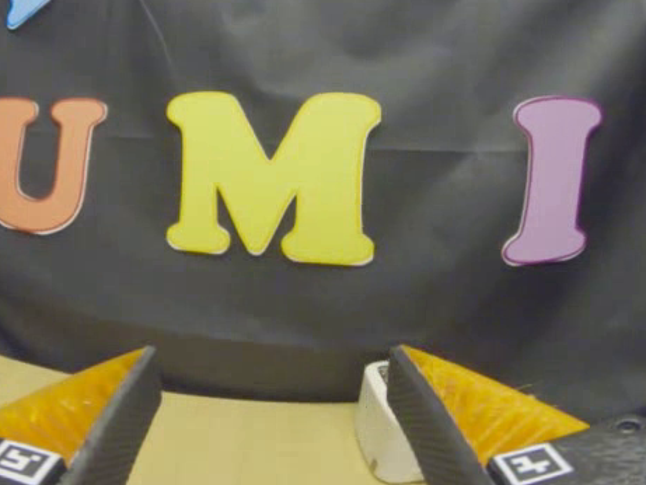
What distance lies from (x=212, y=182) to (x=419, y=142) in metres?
0.34

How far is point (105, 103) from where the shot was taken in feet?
2.47

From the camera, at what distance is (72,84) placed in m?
0.76

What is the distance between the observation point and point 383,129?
68.9 centimetres

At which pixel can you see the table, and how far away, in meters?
(248,471), 0.620 meters

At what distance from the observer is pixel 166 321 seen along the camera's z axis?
0.78 m

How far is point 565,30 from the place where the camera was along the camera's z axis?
0.62m

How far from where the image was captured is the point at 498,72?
65.7cm

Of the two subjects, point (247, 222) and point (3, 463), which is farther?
point (247, 222)

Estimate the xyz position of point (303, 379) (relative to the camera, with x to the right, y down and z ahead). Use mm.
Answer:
(-29, 277, 790)

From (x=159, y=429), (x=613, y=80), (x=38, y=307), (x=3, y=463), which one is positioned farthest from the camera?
(x=38, y=307)

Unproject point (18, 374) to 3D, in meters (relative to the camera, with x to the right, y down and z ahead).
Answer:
(-0.632, 0.348, 0.790)

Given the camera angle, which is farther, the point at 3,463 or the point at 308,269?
the point at 308,269

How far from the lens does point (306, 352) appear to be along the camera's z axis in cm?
76.5

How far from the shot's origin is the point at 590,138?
0.63 metres

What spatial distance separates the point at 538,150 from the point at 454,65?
8.01 inches

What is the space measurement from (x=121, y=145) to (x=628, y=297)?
974 mm

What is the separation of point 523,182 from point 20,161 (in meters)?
0.94
